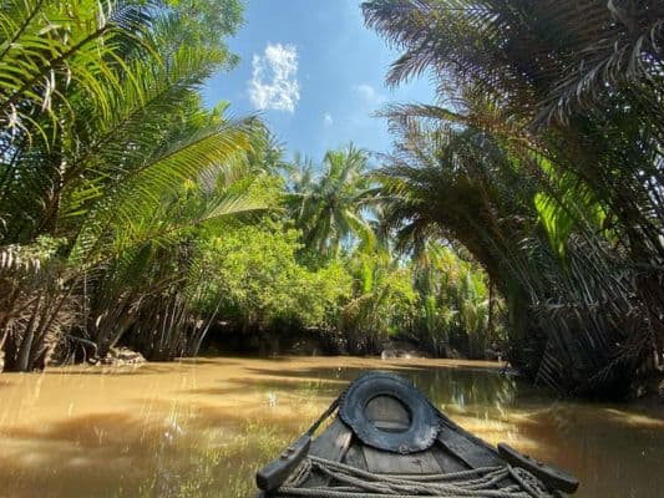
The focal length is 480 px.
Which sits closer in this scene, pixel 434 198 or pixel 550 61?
pixel 550 61

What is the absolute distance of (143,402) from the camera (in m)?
6.32

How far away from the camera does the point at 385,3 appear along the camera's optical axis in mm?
5635

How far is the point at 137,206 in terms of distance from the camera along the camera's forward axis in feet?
24.5

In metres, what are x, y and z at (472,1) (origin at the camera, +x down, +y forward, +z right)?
(-2.65, 5.16, 1.51)

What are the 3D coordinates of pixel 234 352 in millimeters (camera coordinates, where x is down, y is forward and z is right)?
(4300, 20105, -4009)

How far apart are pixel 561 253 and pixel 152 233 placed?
264 inches

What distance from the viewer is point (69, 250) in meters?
7.49

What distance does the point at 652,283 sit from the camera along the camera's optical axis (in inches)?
194

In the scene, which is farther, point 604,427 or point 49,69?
point 604,427

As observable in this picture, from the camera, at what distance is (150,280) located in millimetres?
11358

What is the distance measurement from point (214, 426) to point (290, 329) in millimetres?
16503

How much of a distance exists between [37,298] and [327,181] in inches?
662

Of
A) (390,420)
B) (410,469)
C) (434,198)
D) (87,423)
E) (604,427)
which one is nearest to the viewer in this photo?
(410,469)

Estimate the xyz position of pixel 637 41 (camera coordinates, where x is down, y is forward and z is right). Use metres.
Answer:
(-1.43, 3.30, 2.11)

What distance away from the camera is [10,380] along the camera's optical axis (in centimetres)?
768

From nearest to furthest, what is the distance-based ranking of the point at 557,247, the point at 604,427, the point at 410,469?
the point at 410,469 → the point at 604,427 → the point at 557,247

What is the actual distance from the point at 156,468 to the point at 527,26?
5239mm

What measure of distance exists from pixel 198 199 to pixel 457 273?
51.0 feet

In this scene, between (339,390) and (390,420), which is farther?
(339,390)

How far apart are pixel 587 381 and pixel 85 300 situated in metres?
9.59

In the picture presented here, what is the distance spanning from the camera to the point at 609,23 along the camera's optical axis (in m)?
4.20

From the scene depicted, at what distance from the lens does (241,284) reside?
13.9 m
